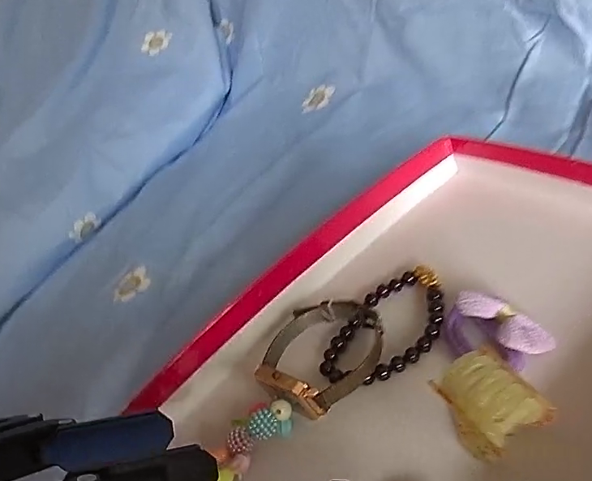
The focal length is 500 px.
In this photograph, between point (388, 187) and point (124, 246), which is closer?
point (388, 187)

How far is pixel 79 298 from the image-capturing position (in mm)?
518

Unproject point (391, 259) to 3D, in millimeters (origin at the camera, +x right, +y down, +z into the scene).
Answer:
(54, 11, 281)

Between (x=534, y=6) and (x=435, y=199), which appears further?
(x=534, y=6)

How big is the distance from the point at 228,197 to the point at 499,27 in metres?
0.316

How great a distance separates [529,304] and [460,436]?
0.248 ft

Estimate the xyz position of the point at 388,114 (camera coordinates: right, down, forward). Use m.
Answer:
(0.088, -0.131, 0.499)

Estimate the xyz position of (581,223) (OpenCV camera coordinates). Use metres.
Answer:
(0.151, -0.015, 0.238)

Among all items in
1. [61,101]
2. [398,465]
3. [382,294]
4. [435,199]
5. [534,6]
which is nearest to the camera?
[398,465]

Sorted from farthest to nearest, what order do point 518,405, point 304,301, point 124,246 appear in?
point 124,246, point 304,301, point 518,405

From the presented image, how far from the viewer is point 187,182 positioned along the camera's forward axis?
617 mm

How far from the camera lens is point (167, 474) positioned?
0.489 ft

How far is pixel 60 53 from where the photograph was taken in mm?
723

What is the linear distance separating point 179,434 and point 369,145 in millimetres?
311

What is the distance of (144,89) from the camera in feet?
2.437

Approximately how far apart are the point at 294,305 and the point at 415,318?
7.5 centimetres

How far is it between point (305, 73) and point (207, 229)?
0.293 metres

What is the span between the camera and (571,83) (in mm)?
385

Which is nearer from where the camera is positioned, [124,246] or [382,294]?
[382,294]

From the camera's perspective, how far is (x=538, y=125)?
37.6 centimetres

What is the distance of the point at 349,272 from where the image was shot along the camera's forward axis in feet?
0.947

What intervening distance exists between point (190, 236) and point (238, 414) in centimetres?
27.4

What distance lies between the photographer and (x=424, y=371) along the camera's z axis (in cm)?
20.7
